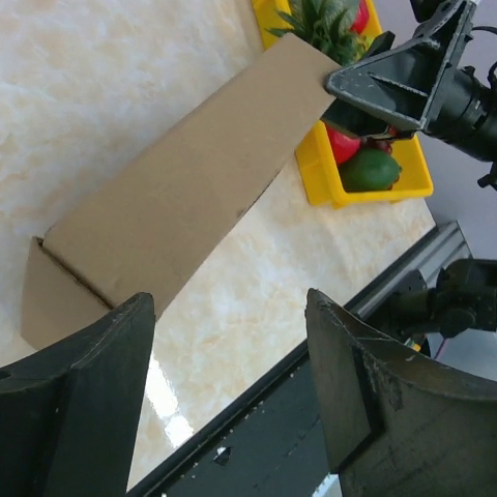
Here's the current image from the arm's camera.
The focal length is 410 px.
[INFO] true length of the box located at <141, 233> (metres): 0.284
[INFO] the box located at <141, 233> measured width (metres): 0.064
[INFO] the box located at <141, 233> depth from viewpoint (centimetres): 19.9
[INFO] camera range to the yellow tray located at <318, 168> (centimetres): 52.1
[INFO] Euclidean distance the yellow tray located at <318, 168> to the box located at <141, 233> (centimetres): 37.2
